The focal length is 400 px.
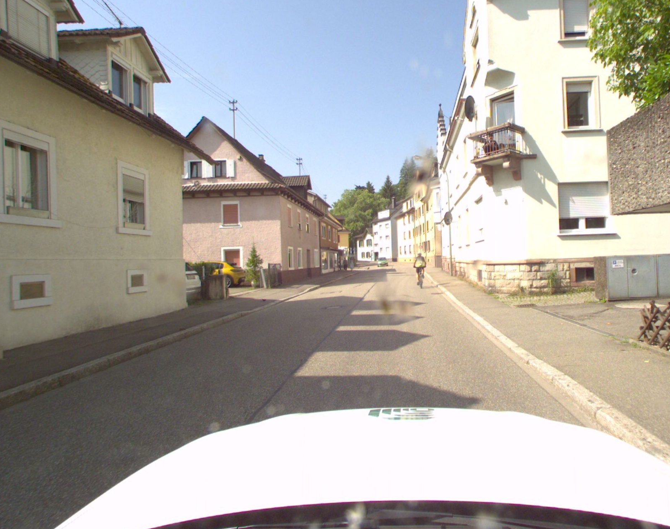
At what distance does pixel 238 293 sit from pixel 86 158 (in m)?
9.65

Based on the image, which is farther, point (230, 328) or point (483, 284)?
point (483, 284)

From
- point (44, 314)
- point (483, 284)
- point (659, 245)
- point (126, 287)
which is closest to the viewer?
point (44, 314)

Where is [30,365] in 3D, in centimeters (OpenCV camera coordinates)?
(-458, 152, 706)

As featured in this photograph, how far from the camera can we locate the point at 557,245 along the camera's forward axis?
12805mm

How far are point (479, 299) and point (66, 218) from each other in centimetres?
1118

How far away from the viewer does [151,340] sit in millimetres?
8953

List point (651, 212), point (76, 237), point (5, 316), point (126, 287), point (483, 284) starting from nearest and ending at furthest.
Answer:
1. point (651, 212)
2. point (5, 316)
3. point (76, 237)
4. point (126, 287)
5. point (483, 284)

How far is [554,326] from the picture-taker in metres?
7.42

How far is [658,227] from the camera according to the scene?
1211cm

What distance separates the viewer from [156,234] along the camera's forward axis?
1270 cm

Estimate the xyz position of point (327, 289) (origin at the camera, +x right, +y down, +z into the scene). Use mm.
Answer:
(-222, 1333, 22071)

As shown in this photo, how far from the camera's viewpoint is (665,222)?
39.7 ft

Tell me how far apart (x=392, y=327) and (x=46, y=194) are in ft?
24.8

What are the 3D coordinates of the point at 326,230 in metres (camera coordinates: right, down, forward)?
(-0.52, -3.29, 40.35)

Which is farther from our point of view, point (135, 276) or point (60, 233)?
point (135, 276)

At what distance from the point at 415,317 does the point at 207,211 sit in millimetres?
17997

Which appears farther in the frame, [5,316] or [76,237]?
[76,237]

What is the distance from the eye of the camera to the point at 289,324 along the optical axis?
1032 cm

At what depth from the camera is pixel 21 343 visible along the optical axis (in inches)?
335

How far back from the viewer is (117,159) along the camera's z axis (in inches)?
440

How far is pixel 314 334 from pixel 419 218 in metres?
58.8

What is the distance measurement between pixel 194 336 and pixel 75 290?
8.58 ft
